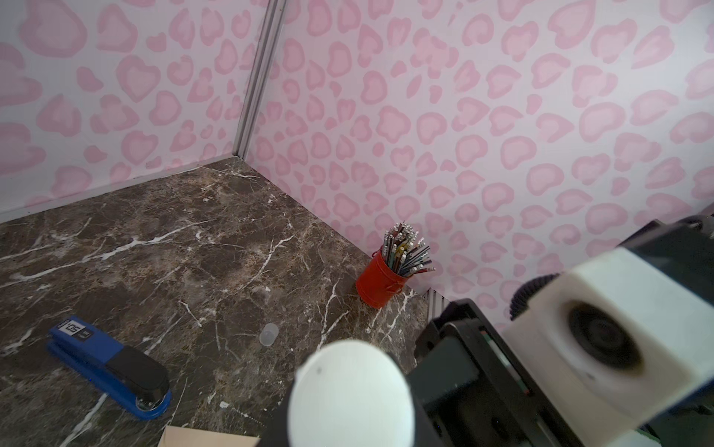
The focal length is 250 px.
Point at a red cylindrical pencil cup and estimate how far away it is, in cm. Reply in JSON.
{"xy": [380, 283], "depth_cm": 55.8}
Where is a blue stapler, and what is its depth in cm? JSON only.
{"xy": [122, 371], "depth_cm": 27.1}
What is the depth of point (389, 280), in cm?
54.6
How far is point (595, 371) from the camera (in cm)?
7.7
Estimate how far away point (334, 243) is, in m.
0.693
